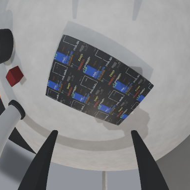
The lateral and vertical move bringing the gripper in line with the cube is 21.0 centimeters to the left and 6.0 centimeters up.
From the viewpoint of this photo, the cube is 15.1 centimeters away.
